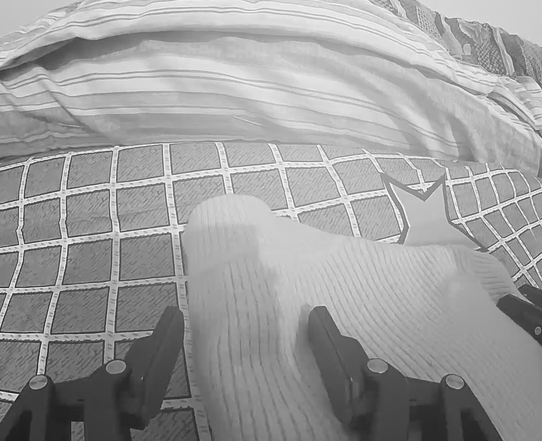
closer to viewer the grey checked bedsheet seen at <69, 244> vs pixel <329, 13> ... the grey checked bedsheet seen at <69, 244>
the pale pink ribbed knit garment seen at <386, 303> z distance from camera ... 126 mm
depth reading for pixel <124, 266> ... 155 mm
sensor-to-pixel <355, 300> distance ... 126 mm
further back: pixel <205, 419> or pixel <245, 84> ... pixel <245, 84>
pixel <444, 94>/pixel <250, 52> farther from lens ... pixel <444, 94>
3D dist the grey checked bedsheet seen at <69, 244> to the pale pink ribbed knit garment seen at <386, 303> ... 200 mm
